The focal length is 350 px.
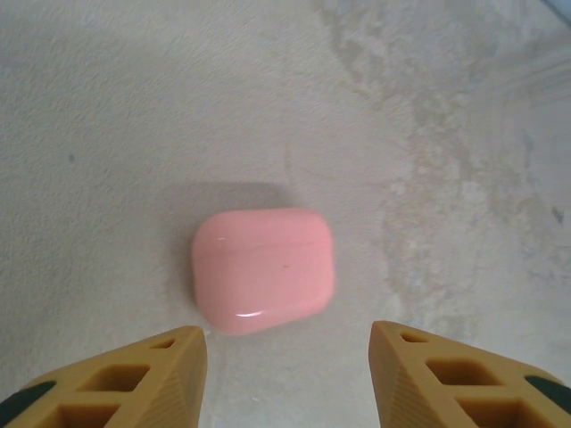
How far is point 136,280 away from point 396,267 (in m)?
0.143

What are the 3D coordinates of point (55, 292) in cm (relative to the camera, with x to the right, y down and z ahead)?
(-6.9, 2.4, 10.4)

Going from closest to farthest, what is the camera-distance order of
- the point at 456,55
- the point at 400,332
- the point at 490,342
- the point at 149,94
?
the point at 400,332, the point at 149,94, the point at 490,342, the point at 456,55

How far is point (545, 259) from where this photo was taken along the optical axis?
0.338 m

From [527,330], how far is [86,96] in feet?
1.177

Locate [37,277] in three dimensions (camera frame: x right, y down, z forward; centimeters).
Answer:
(-7.3, 2.0, 10.2)

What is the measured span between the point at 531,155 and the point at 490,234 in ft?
0.445

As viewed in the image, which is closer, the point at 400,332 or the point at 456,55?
the point at 400,332

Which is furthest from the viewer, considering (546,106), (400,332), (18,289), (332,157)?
(546,106)

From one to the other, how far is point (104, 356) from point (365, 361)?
0.462ft

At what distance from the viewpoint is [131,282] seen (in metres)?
0.117

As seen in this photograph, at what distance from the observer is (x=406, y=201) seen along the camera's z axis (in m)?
0.214

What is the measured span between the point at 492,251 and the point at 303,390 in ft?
0.670

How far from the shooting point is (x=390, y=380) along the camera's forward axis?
0.239 ft

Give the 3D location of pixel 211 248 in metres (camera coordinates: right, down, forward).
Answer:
(-0.024, 0.012, 0.118)

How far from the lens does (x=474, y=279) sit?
25.2 cm

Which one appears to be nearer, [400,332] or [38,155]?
[400,332]

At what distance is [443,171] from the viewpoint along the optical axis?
0.801 ft

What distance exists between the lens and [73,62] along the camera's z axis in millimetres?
115

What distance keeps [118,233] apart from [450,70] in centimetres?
26.7

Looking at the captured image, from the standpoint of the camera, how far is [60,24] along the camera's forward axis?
11.4 cm

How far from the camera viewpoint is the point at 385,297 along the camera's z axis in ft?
0.630

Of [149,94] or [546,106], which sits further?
[546,106]
